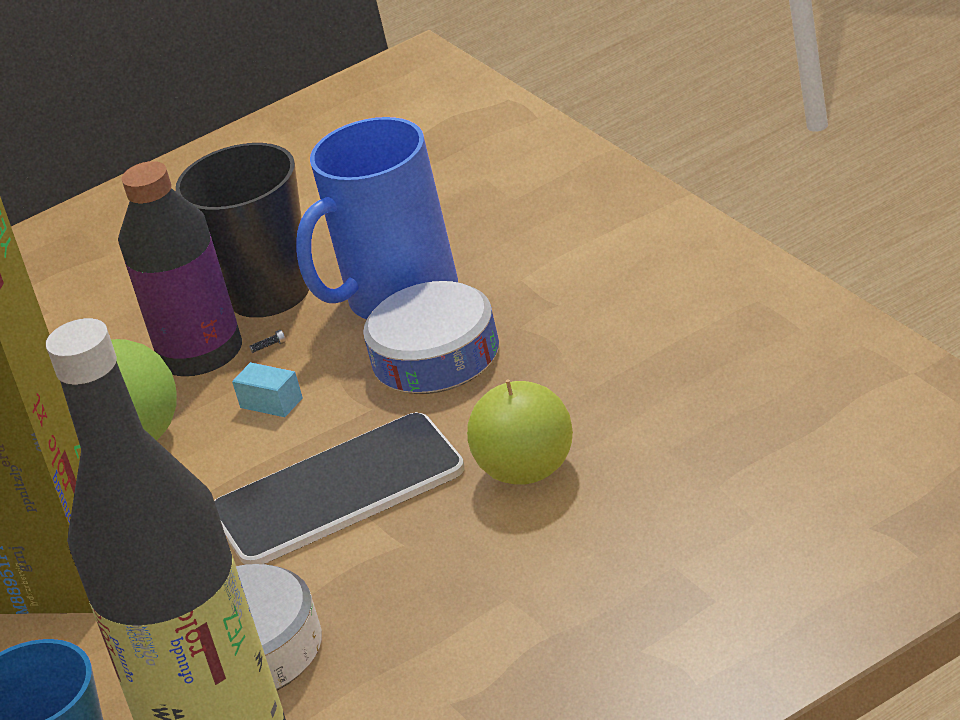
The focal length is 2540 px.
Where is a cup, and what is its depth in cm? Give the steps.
Pixel: (251, 223)
Opposite edges: (222, 148), (296, 303)
Span in pixels = sqrt((296 - 222)^2 + (303 - 148)^2) = 172 px
Actual span ≈ 11.9 cm
Distance = focal length * actual span / span in pixels = 2540 * 11.9 / 172 = 175.7 cm
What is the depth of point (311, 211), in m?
1.662
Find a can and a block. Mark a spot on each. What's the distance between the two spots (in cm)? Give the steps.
Can: pixel (431, 337), depth ≈ 163.0 cm
Block: pixel (267, 389), depth ≈ 164.2 cm
Offset in the image plane ≈ 11.1 cm
Depth offset = 164.2 - 163.0 = 1.2 cm
Distance = sqrt(offset in the image plane^2 + depth offset^2) = sqrt(11.1^2 + 1.2^2) = 11.2 cm
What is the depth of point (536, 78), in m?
3.626
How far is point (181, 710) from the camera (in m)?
1.302
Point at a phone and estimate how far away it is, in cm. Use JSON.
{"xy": [337, 488], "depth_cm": 156.5}
